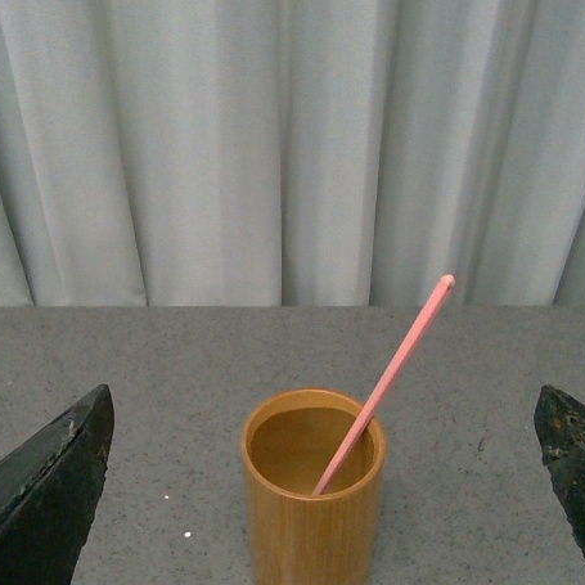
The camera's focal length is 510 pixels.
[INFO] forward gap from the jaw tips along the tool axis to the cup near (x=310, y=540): 94 mm
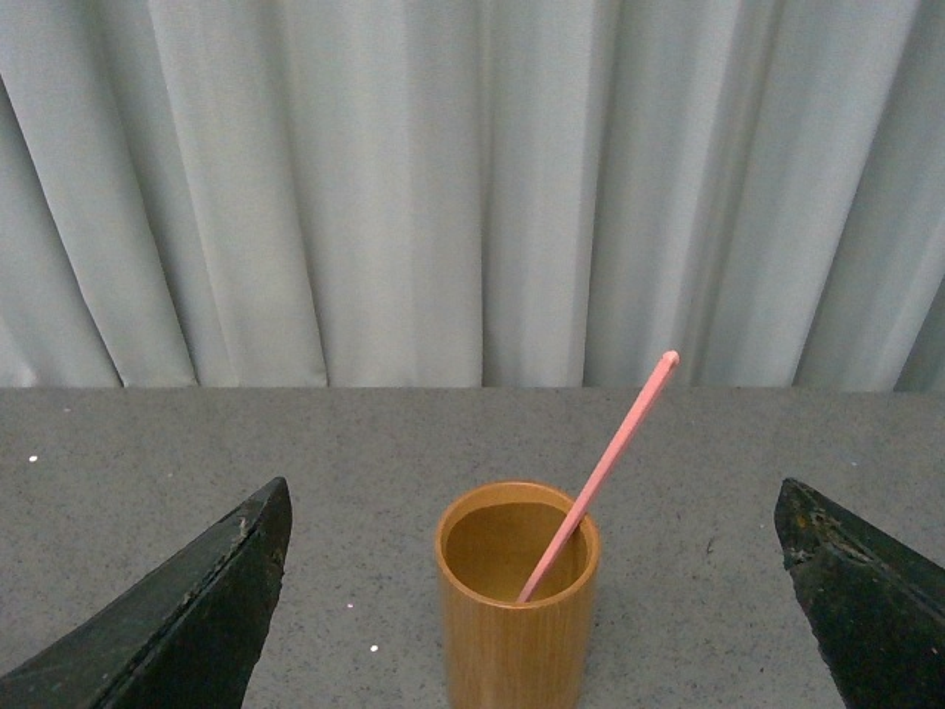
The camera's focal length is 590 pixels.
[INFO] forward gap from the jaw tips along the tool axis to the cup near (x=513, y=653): 95 mm
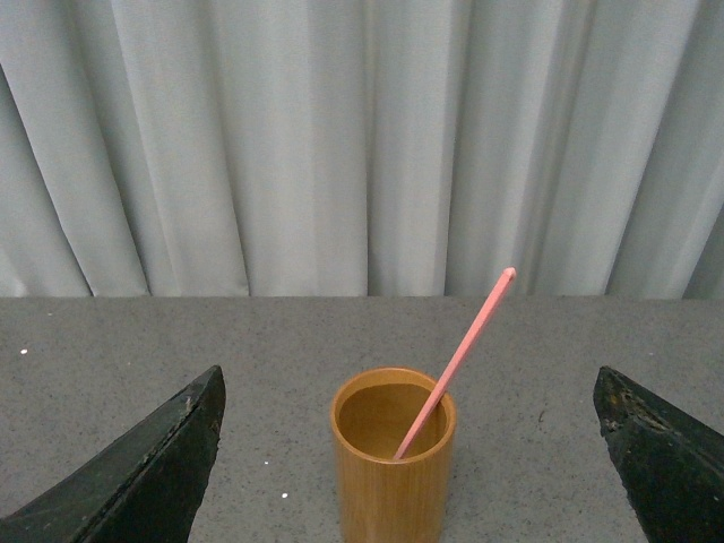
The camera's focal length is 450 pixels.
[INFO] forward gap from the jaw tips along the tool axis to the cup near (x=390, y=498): 97 mm
